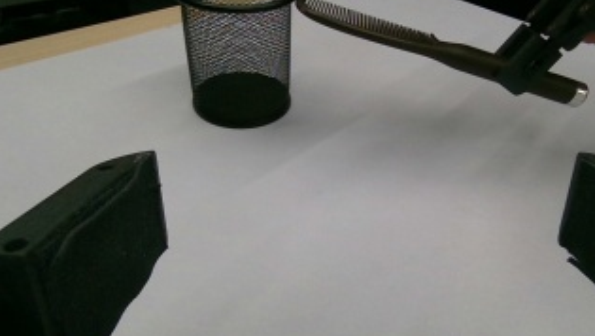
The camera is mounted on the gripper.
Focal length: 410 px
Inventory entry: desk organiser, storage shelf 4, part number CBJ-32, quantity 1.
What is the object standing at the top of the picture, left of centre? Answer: It is a black wire mesh cup, like a pencil holder.
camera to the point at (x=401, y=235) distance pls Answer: 10.1 inches
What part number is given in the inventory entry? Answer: Part number CBJ-32
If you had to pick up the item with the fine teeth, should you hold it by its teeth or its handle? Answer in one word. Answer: Handle
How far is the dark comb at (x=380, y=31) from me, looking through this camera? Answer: 11.2 inches
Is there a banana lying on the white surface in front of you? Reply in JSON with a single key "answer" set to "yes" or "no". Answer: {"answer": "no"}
